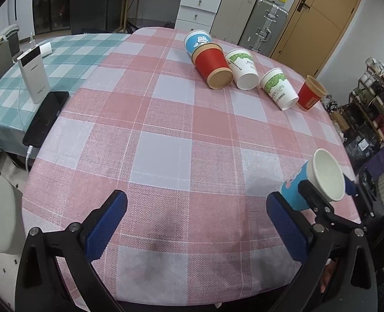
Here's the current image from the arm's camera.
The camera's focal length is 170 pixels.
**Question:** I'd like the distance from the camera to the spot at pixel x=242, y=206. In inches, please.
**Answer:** Somewhere near 8.1 in.

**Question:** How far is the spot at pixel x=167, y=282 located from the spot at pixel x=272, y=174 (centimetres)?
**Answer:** I get 21.3 cm.

